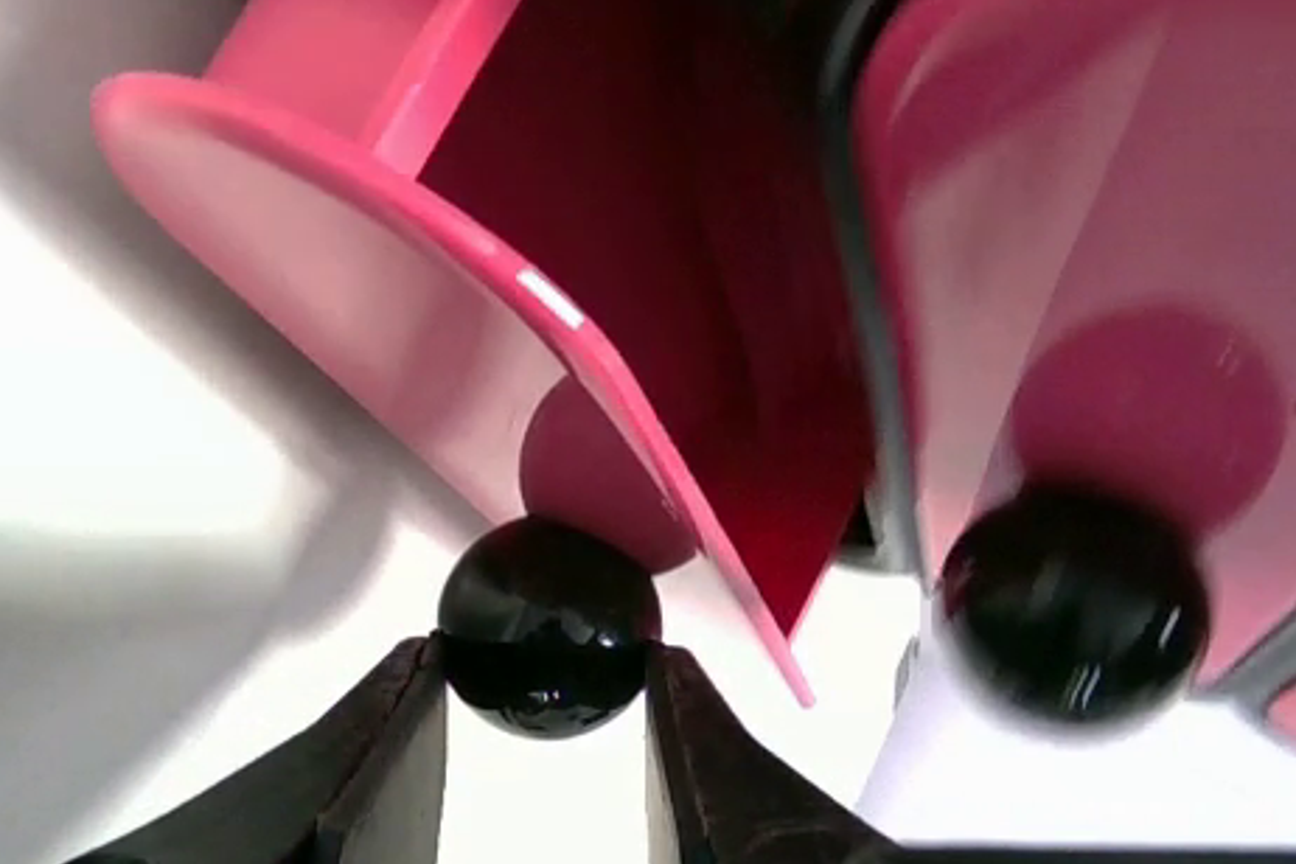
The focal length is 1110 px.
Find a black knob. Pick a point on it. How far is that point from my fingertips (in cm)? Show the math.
Where the fingertips would meet: at (545, 667), depth ≈ 14.9 cm
Black knob: at (545, 610), depth ≈ 13.9 cm
Ahead = object depth - fingertip depth = 13.9 - 14.9 = -1.0 cm
Right of the fingertips ≈ 0.0 cm
Down from the fingertips ≈ -0.8 cm
Straight-line distance = sqrt(ahead^2 + right^2 + down^2) = sqrt((-1.0)^2 + 0.0^2 + (-0.8)^2) = 1.3 cm
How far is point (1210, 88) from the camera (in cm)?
6.9
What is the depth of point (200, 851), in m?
0.08
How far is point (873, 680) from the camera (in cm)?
67.5
